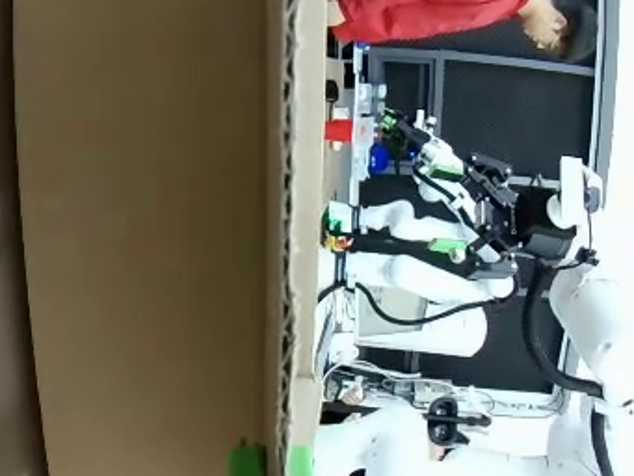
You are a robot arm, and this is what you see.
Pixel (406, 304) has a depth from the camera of 2.48 m.
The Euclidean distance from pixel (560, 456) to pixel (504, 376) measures 4.52 m.
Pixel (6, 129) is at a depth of 0.24 m.
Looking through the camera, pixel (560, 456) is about 1.07 m away.
